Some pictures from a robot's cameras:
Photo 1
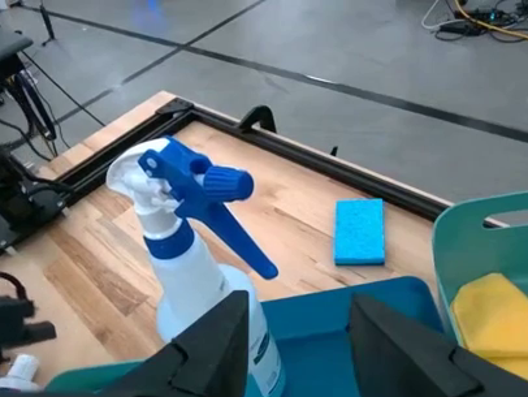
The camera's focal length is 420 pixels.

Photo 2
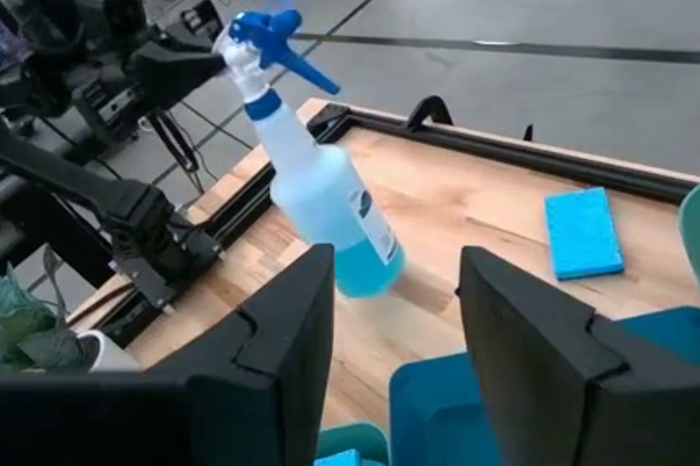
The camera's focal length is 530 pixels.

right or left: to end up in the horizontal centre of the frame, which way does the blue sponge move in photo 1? Left
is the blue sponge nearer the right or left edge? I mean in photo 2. Right
